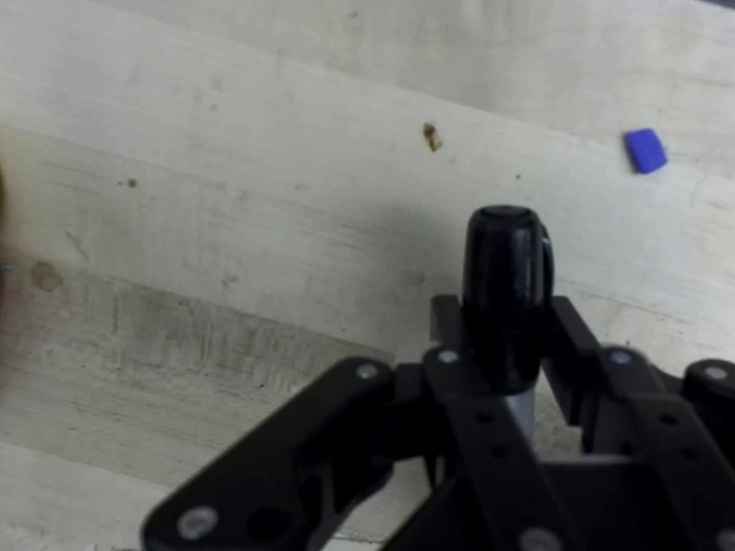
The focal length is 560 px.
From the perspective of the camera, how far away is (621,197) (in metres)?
0.175

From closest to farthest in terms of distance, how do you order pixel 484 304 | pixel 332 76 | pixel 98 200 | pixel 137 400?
pixel 484 304
pixel 332 76
pixel 98 200
pixel 137 400

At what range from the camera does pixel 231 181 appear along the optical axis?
0.193 metres

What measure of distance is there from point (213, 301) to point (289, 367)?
3.8 cm

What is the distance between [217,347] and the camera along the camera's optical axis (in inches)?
8.58

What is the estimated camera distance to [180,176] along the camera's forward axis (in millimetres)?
195

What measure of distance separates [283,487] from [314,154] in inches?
4.76

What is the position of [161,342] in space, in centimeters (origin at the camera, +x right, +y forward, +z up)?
(-7.9, 22.1, -2.6)

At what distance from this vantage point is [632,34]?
0.521 feet

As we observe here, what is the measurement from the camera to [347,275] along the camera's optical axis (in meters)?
0.199

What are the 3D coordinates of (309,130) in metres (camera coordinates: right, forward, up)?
(-0.019, 0.183, 0.047)

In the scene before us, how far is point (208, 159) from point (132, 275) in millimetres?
55

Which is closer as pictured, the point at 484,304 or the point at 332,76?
the point at 484,304

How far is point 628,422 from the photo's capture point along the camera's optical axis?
0.326 feet

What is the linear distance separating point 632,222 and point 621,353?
6.7cm

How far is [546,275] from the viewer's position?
0.489ft

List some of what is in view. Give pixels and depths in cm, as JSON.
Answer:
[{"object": "black cap", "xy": [507, 260], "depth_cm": 14.4}]

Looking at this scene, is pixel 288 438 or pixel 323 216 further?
pixel 323 216
